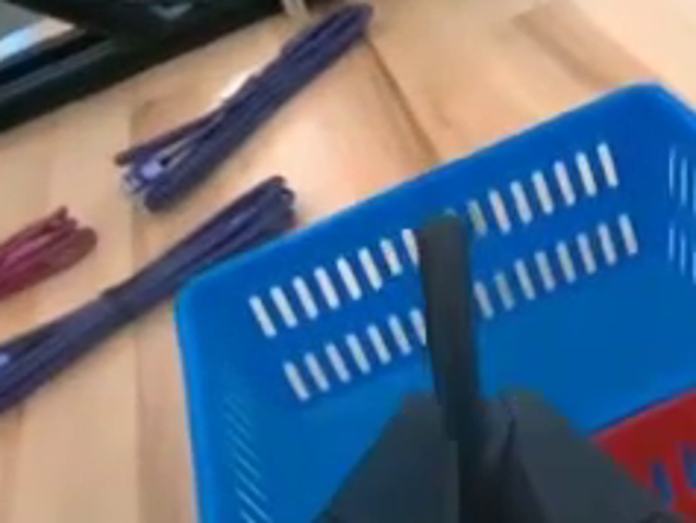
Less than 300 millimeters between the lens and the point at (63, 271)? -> No.
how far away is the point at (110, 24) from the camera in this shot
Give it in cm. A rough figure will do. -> Approximately 57 centimeters.
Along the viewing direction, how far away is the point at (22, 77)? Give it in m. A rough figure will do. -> Approximately 0.59 meters.
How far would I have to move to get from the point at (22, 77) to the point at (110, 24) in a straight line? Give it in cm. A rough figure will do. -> Approximately 7 centimeters.
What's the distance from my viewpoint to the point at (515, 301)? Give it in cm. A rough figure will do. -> Approximately 30 centimeters.
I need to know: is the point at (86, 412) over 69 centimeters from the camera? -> No.
